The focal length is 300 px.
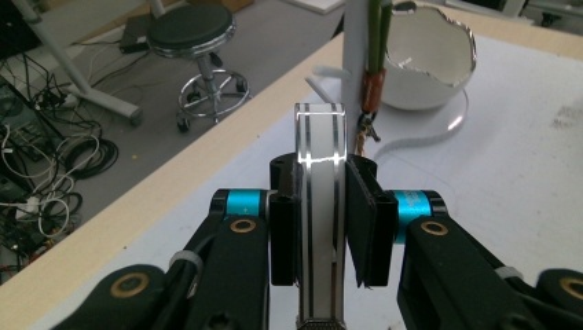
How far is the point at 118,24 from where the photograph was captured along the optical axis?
6.898ft

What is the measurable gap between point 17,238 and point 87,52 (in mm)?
1375

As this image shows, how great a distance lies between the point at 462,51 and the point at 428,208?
36.3 centimetres

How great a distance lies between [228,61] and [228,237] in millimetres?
1806

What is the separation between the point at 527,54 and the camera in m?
0.454

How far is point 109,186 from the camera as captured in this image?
3.917 ft

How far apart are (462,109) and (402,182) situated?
0.447 ft

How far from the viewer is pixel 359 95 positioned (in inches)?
9.67

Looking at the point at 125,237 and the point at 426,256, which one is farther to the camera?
the point at 125,237

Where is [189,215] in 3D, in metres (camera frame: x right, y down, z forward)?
(-0.112, 0.055, 0.326)

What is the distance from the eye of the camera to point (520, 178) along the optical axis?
1.048ft

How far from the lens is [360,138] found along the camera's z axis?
24.2cm

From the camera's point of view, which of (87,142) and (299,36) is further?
(299,36)

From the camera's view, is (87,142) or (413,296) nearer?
(413,296)

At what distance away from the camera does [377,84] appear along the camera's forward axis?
232 millimetres

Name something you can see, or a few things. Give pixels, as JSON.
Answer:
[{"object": "tag", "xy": [319, 134]}]

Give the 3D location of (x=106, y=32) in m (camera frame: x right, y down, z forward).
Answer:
(-1.294, -0.927, 2.068)

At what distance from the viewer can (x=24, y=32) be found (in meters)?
1.858
